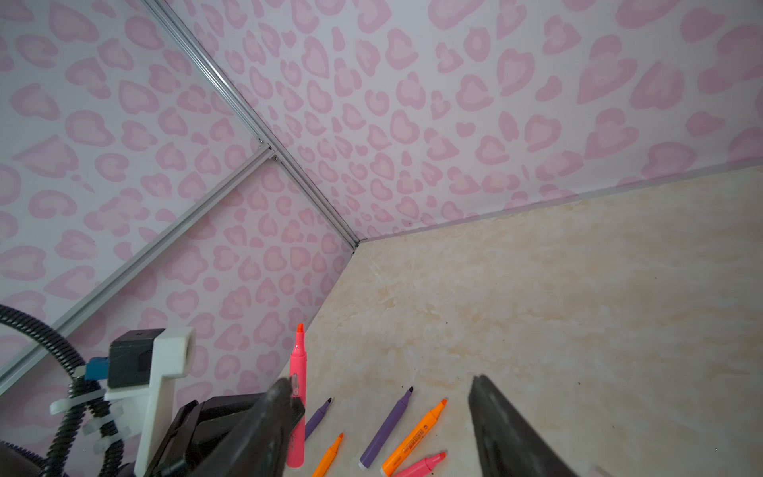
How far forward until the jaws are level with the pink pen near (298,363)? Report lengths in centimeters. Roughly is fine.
10 centimeters.

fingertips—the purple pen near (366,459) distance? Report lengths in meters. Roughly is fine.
0.38 meters.

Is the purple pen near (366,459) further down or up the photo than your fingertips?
Down.

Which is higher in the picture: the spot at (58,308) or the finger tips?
The spot at (58,308).

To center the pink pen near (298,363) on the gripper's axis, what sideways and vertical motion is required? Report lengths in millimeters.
Left 70 millimeters / down 111 millimeters.

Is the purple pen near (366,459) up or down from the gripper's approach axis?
Down.

